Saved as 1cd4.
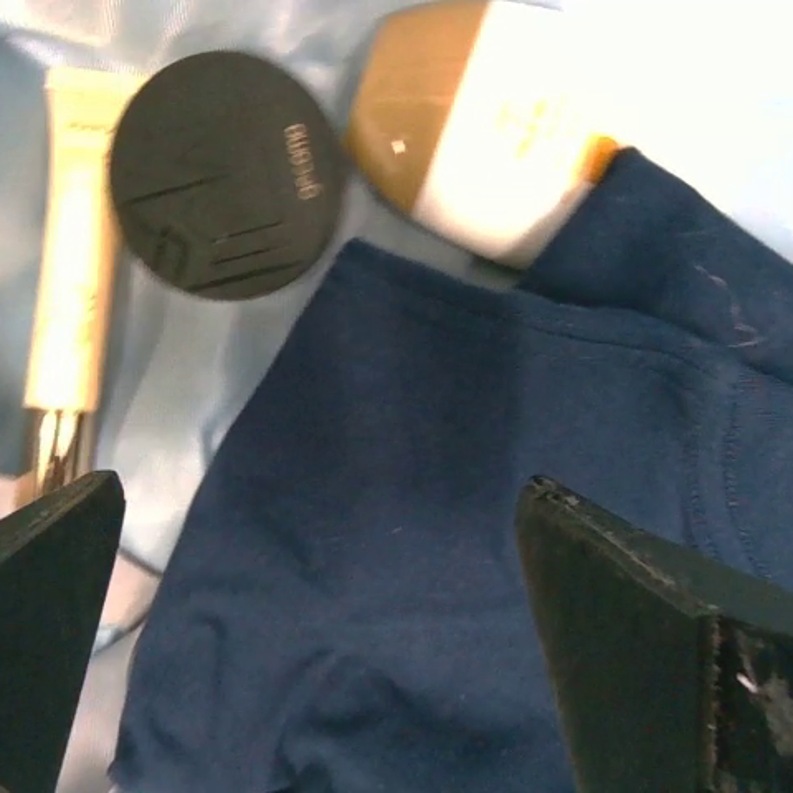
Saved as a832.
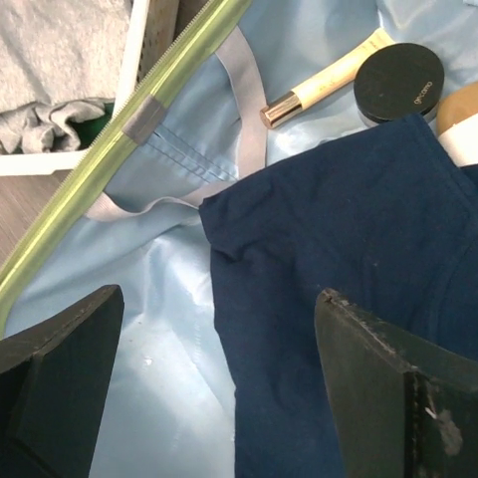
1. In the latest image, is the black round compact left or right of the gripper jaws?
right
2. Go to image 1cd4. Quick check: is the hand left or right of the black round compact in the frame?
right
